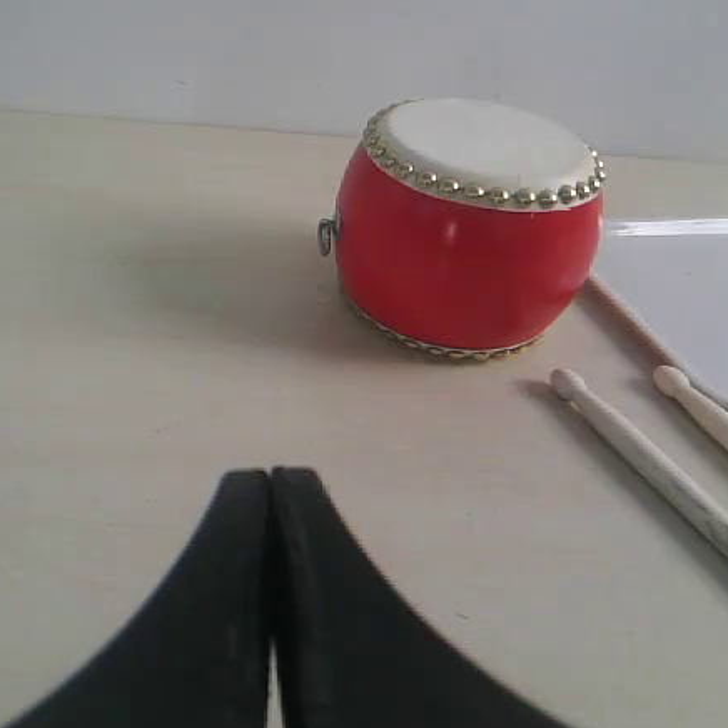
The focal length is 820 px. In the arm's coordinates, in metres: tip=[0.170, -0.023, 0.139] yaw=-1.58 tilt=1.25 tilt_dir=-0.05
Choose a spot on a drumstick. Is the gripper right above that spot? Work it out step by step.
Drumstick: at (673, 485)
Going straight down, the gripper lands: below the image
Error right in the image ≈ 0.206 m
Error up in the image ≈ 0.168 m
Image right, in the arm's axes = (cos(yaw), sin(yaw)) = (cos(-1.58), sin(-1.58)) = (-0.009, -1.000)
Image up, in the arm's axes = (-sin(yaw), cos(yaw)) = (1.000, -0.009)
Move = error right × image right + error up × image up = 0.206 × (-0.009, -1.000) + 0.168 × (1.000, -0.009) = (0.166, -0.208) m
New position = tip + move = (0.170, -0.023) + (0.166, -0.208) = (0.336, -0.231) m
Distance to move = √(0.166² + (-0.208)²) = 0.266 m
Lined up (within 0.02 m)? 0.266 ≥ 0.02, so no
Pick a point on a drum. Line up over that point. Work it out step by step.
Drum: at (461, 234)
Going straight down, the gripper lands: below the image
Error right in the image ≈ 0.106 m
Error up in the image ≈ 0.249 m
Image right, in the arm's axes = (cos(yaw), sin(yaw)) = (cos(-1.58), sin(-1.58)) = (-0.009, -1.000)
Image up, in the arm's axes = (-sin(yaw), cos(yaw)) = (1.000, -0.009)
Move = error right × image right + error up × image up = 0.106 × (-0.009, -1.000) + 0.249 × (1.000, -0.009) = (0.248, -0.108) m
New position = tip + move = (0.170, -0.023) + (0.248, -0.108) = (0.418, -0.131) m
Distance to move = √(0.248² + (-0.108)²) = 0.270 m
Lined up to begin with (within 0.02 m)? 0.270 ≥ 0.02, so no
